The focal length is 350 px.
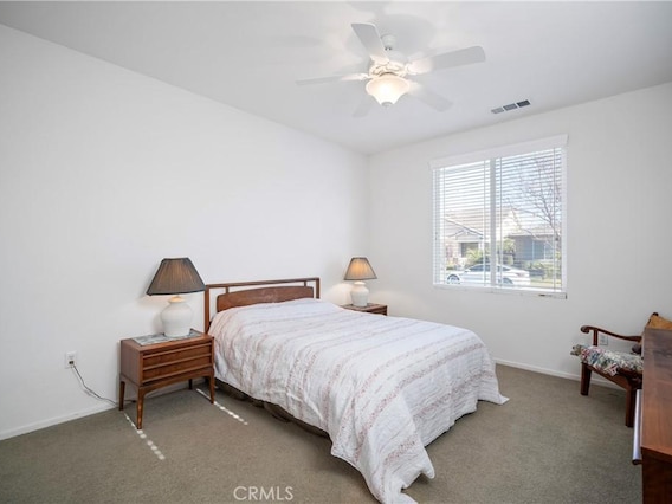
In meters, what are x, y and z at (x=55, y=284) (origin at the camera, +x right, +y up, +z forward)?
(-2.07, -0.24, 2.60)

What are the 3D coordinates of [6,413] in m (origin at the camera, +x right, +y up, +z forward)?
(-2.24, -1.10, 2.41)

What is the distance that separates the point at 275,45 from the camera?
254 cm

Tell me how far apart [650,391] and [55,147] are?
3.60 metres

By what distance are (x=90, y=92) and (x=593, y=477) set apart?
14.1ft

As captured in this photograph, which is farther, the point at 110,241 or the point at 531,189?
the point at 531,189

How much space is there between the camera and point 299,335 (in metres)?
2.77

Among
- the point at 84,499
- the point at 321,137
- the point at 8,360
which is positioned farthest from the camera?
the point at 321,137

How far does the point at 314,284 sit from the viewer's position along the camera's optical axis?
14.7ft

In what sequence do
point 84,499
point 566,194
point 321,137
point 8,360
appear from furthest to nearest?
point 321,137 → point 566,194 → point 8,360 → point 84,499

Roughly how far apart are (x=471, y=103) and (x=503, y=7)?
1.35 metres

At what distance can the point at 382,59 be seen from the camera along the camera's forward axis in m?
2.34

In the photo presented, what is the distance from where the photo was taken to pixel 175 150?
3.24 m

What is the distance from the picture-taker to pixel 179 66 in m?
2.87

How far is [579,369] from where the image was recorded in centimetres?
346

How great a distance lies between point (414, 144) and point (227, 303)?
3168 millimetres

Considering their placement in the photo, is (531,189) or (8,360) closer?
(8,360)

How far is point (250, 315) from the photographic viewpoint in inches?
127

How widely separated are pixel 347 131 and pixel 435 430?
3384mm

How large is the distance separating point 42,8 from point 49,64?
0.44 m

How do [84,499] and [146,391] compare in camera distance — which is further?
[146,391]

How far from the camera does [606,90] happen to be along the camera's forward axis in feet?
10.3

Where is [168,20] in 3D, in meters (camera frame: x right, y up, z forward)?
(-1.10, 1.52, 2.31)
